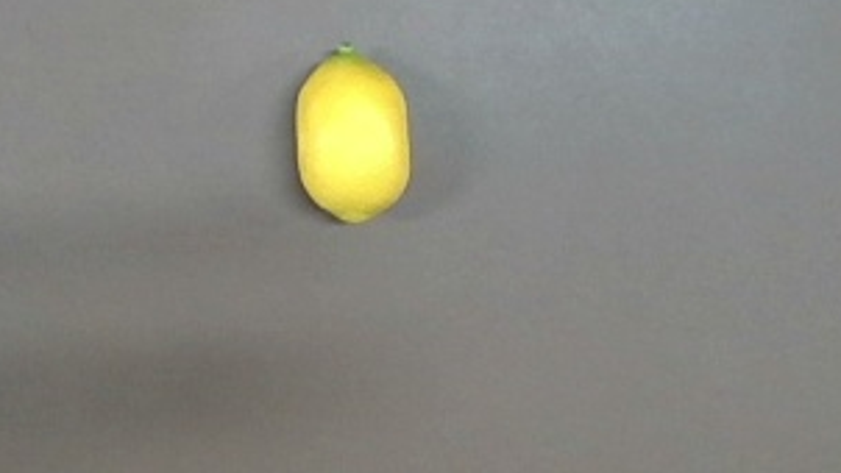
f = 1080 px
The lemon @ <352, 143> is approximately six centimetres in width.
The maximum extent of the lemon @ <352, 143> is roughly nine centimetres.
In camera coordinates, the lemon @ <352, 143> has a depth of fifty-three centimetres.
